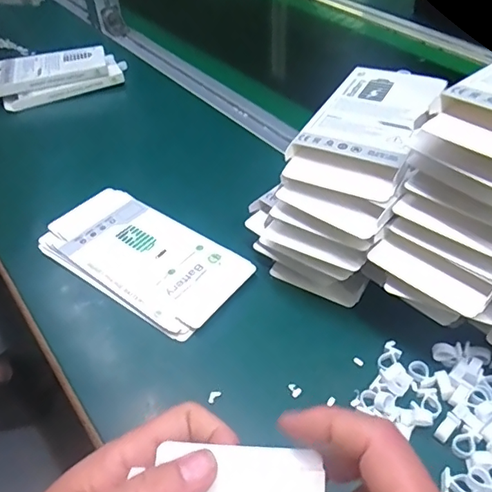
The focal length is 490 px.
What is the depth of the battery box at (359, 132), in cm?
36.6
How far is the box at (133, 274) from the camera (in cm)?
42.4
